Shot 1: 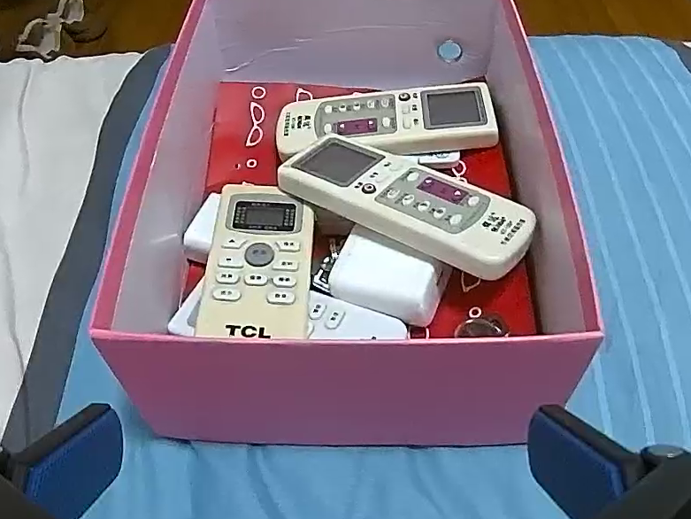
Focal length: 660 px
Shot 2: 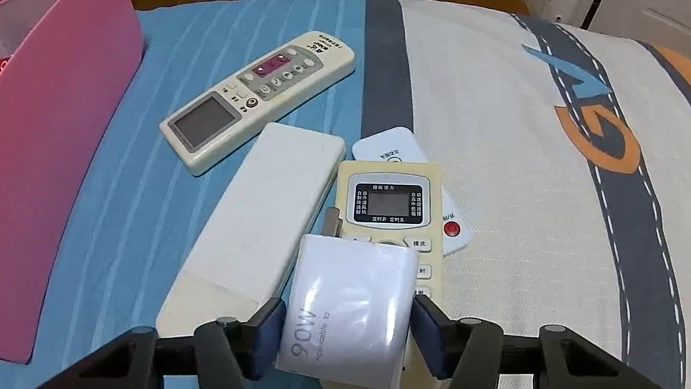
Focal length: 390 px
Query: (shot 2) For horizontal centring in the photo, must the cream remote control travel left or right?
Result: right
